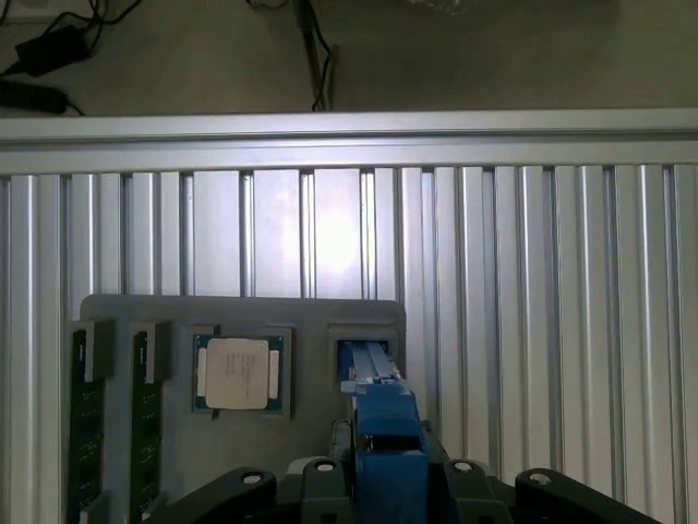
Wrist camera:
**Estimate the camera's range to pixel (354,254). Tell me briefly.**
The camera sees pixel (354,254) at a depth of 0.278 m.

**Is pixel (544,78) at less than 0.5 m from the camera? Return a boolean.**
false

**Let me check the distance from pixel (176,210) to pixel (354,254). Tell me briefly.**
In the real scene, pixel (176,210) and pixel (354,254) are separated by 0.120 m, point to point.

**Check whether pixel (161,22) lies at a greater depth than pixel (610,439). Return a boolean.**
true

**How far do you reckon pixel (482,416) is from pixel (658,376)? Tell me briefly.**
distance from pixel (482,416) to pixel (658,376) is roughly 0.118 m

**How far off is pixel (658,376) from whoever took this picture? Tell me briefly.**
In this image, the depth of pixel (658,376) is roughly 0.276 m.

